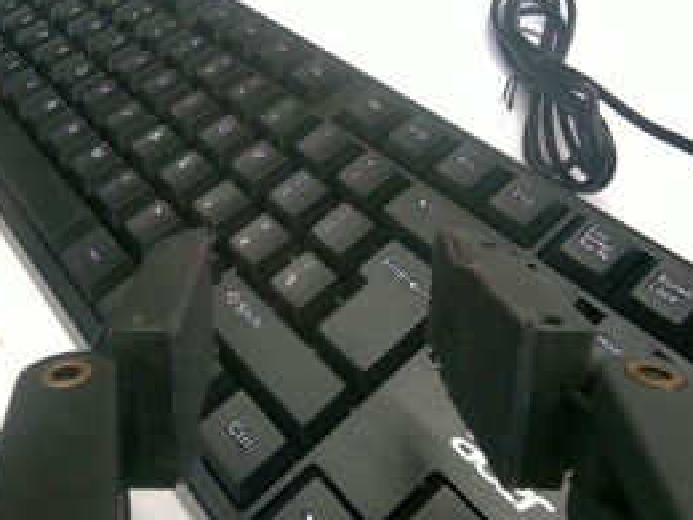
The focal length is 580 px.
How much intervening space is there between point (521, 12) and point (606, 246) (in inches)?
5.20

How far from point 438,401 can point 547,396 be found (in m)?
0.065

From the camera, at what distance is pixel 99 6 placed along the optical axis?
241 millimetres

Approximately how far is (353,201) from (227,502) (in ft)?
0.289

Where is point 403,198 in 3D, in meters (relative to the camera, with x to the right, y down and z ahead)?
(0.016, -0.018, 0.168)

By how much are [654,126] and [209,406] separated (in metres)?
0.138

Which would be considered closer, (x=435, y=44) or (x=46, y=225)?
(x=46, y=225)

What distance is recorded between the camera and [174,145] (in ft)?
0.610

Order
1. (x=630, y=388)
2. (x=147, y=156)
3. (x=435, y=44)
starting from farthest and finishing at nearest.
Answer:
(x=435, y=44) → (x=147, y=156) → (x=630, y=388)

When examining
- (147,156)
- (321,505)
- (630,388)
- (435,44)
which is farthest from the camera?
(435,44)

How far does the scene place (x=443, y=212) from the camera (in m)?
0.165

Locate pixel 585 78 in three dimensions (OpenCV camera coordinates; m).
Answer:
(0.077, -0.060, 0.199)

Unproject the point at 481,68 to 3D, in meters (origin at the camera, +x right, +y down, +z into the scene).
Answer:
(0.052, -0.076, 0.235)

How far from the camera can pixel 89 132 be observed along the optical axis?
194 millimetres

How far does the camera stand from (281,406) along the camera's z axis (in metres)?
0.136

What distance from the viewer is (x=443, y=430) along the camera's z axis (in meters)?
0.135

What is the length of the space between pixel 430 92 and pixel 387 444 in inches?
5.66

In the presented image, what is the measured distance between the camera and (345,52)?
244 mm

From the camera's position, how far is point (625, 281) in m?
0.153

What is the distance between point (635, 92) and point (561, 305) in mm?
178

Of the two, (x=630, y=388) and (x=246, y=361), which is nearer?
(x=630, y=388)

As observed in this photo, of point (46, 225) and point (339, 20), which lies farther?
point (339, 20)

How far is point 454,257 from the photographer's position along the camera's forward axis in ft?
0.306
